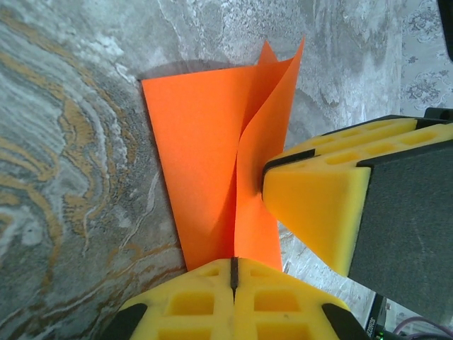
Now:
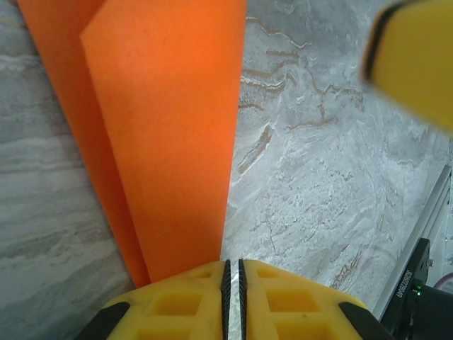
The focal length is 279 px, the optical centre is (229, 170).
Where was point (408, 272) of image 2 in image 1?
[372, 319]
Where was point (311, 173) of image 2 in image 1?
[310, 278]
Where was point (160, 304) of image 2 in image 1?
on the gripper
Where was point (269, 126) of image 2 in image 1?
[288, 261]
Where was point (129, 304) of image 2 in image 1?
on the gripper
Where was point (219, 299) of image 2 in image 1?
on the gripper
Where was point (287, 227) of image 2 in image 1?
hidden
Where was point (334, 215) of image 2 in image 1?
hidden
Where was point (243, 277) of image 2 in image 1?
on the gripper
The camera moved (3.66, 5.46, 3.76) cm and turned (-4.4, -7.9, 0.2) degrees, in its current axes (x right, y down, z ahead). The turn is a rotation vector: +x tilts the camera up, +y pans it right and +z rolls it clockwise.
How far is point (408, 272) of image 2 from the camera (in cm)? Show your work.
Same point in image 1: (372, 319)
Lens distortion: small
Without the rotation = (372, 319) rotated by (4.4, 7.9, -0.2) degrees = (418, 303)
Parallax in y = 303 − 272 = 31 px
Pixels from centre = 303 − 170 = 133 px
Depth = (focal length × move down − pixels from centre × move ahead) ÷ parallax = (279 × 5.46 − 133 × 3.76) ÷ 31 = (1523.34 − 500.08) ÷ 31 = 1023.26 ÷ 31 = 33.0 cm
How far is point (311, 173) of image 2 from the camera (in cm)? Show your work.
Same point in image 1: (310, 278)
Lens distortion: small
Without the rotation = (310, 278) rotated by (4.4, 7.9, -0.2) degrees = (351, 258)
Parallax in y = 258 − 173 = 85 px
Pixels from centre = 258 − 170 = 88 px
Depth = (focal length × move down − pixels from centre × move ahead) ÷ parallax = (279 × 5.46 − 88 × 3.76) ÷ 85 = (1523.34 − 330.88) ÷ 85 = 1192.46 ÷ 85 = 14.0 cm
